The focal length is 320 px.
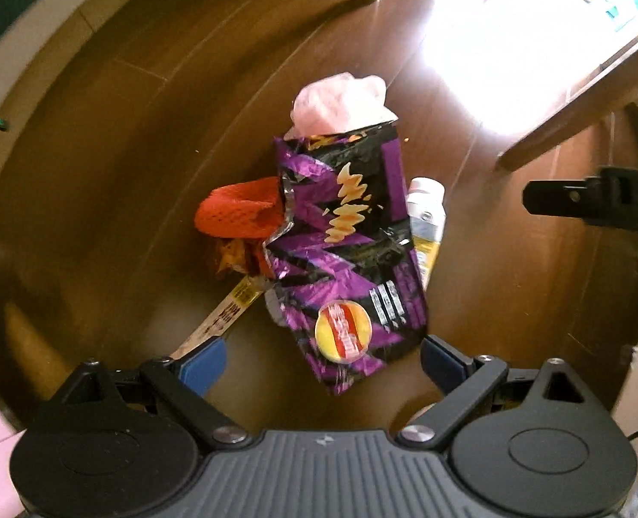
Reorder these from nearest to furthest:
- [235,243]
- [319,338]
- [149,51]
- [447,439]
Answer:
[447,439]
[319,338]
[235,243]
[149,51]

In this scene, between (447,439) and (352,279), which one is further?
(352,279)

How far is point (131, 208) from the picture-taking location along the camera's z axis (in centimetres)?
37.9

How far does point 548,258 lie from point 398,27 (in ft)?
1.416

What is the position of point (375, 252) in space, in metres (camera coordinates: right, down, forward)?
(0.053, -0.006, 0.302)

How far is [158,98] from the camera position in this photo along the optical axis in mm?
392

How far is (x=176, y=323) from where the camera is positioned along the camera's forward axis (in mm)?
369

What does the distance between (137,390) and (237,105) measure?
404 millimetres

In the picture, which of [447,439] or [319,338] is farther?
[319,338]

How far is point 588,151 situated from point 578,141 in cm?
3.2

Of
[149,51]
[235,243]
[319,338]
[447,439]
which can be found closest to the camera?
[447,439]

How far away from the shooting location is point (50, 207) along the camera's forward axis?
1.225 ft

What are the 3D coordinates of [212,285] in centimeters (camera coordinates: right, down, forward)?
(-12.9, 3.2, 37.4)

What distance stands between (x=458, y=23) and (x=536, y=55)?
177 millimetres

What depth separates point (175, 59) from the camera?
15.74 inches

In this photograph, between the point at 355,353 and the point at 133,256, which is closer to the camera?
the point at 355,353

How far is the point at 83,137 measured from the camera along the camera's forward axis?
0.383 m

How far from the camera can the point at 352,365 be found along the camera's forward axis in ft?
0.970

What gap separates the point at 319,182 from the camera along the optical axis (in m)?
0.269

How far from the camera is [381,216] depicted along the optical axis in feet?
0.971

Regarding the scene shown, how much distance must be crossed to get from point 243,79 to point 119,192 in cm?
23.6

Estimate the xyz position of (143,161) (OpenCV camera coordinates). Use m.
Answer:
(-0.244, -0.137, 0.384)

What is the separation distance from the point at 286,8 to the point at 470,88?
0.325 metres
